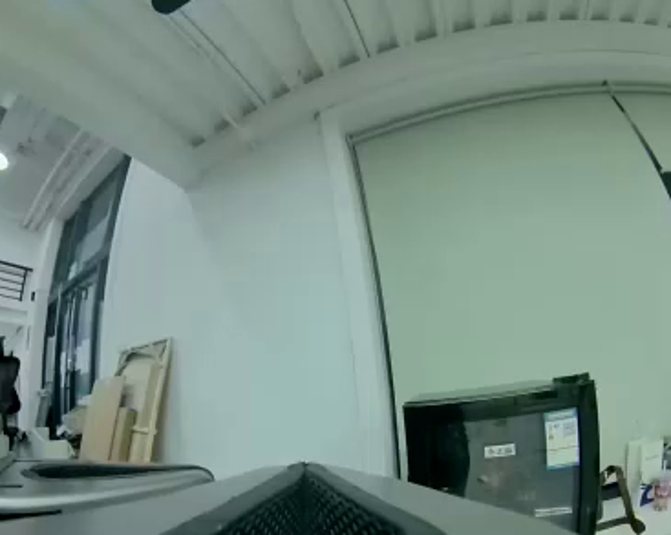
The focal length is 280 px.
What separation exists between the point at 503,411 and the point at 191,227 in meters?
2.064

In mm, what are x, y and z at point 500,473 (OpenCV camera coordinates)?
(347, 391, 414)

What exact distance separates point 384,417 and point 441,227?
0.959 metres

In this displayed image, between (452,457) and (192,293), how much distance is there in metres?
1.697

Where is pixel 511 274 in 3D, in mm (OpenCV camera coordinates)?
(813, 4, 1198)

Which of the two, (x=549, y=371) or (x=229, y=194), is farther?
(x=229, y=194)

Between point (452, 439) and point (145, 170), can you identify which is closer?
point (452, 439)

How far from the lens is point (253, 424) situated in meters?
1.216

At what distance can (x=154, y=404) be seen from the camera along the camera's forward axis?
1344mm

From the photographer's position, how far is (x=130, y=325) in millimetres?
1834

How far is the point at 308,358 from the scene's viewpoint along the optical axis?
4.087 feet

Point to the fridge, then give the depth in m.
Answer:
[507,453], 0.425 m

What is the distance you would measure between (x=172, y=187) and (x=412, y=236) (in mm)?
1973

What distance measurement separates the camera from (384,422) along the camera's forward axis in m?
1.046

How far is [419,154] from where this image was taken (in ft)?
5.248

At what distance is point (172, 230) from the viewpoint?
195.6cm

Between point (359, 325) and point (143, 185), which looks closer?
point (359, 325)

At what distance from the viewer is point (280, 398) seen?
1218 mm
